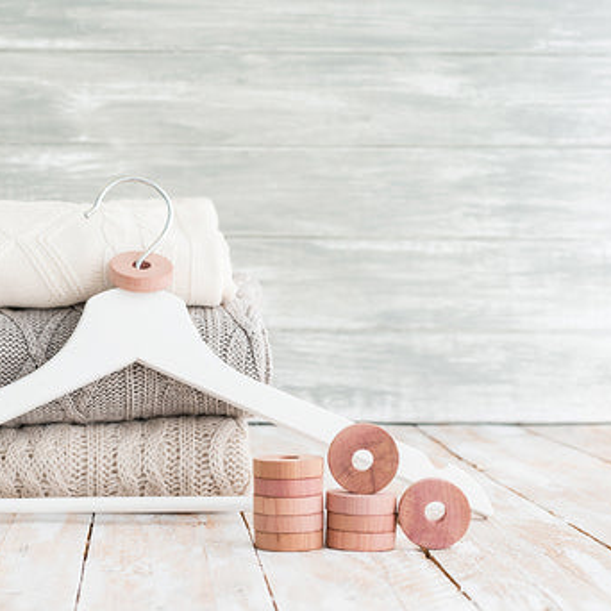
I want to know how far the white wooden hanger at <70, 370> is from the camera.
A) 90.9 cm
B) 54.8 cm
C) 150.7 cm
A) 90.9 cm
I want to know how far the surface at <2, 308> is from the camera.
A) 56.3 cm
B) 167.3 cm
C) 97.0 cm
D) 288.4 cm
C) 97.0 cm
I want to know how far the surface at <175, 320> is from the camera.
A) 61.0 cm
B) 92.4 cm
B) 92.4 cm
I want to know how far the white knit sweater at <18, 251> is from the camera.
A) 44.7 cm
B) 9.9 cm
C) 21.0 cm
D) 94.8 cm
D) 94.8 cm
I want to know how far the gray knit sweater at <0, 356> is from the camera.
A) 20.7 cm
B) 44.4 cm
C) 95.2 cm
C) 95.2 cm
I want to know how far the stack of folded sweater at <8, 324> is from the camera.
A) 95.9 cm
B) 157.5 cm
A) 95.9 cm
